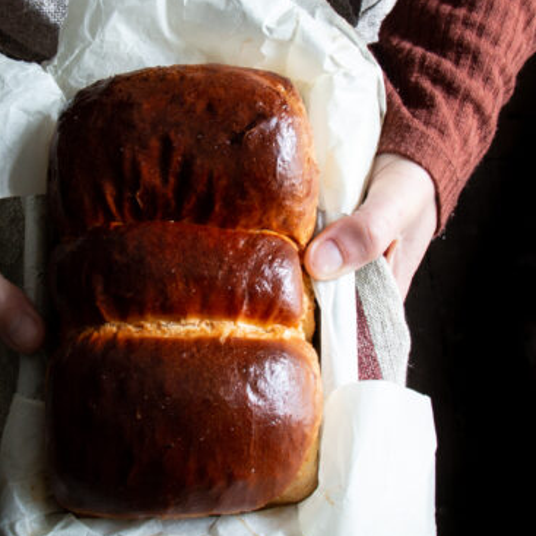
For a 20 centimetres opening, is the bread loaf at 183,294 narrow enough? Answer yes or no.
Yes.
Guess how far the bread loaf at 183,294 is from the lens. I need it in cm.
About 60.6 centimetres.
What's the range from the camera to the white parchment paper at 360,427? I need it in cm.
61.6 centimetres from the camera.
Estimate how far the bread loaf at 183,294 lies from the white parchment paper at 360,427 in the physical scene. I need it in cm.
That's roughly 10.5 centimetres.
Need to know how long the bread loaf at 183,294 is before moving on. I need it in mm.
I'd say 207 millimetres.
